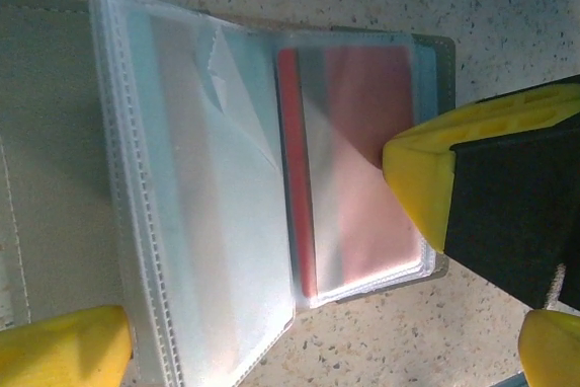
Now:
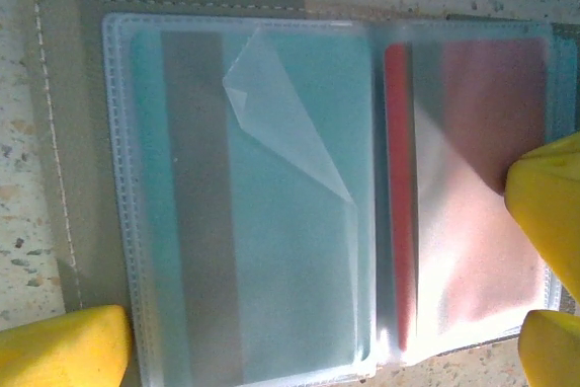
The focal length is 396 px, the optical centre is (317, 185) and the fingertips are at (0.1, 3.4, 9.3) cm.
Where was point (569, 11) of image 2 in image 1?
[430, 25]
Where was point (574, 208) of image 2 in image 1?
[421, 172]
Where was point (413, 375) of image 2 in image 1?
[320, 322]
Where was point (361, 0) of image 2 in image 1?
[260, 13]
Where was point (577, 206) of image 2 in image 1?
[420, 169]
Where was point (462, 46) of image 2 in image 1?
[339, 51]
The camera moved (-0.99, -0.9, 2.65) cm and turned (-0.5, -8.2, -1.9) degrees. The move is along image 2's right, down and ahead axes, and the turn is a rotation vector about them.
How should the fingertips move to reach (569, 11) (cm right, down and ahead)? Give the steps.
Same point in image 1: (430, 25)
Lens distortion: small
With the camera's turn undone = (430, 25) rotated by (0.5, 8.2, 1.9) degrees = (501, 17)
Disparity in x = 501 - 569 = -68 px
Pixels from centre = 501 - 317 = 184 px
Depth = (focal length · move right - pixels from centre · move ahead) / disparity = (396 · (-0.99) - 184 · 2.65) / (-68) = (-392.04 - 487.6) / (-68) = -879.64 / (-68) = 12.9 cm
Right of the camera ≈ 8.3 cm
Down from the camera ≈ -5.8 cm
From the fingertips = (right, down, depth) - fingertips = (8.3, -5.8, 12.9) - (0.1, 3.4, 9.3) = (8.2, -9.2, 3.6) cm
Is that point where the fingertips would close? no
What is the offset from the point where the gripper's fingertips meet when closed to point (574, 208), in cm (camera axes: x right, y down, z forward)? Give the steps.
Same point in image 1: (421, 172)
Lens distortion: small
With the camera's turn undone = (421, 172) rotated by (0.5, 8.2, 1.9) degrees = (485, 172)
Disparity in x = 485 - 574 = -89 px
Pixels from centre = 485 - 317 = 168 px
Depth = (focal length · move right - pixels from centre · move ahead) / disparity = (396 · (-0.99) - 168 · 2.65) / (-89) = (-392.04 - 445.2) / (-89) = -837.24 / (-89) = 9.4 cm
Right of the camera = (x - centre x) · depth / focal length = (574 - 317) · 9.4 / 396 = 6.1 cm
Down from the camera = (y - centre y) · depth / focal length = (208 - 185) · 9.4 / 396 = 0.5 cm
From the fingertips = (right, down, depth) - fingertips = (6.1, 0.5, 9.4) - (0.1, 3.4, 9.3) = (6.0, -2.9, 0.1) cm
Is that point where the fingertips would close? no
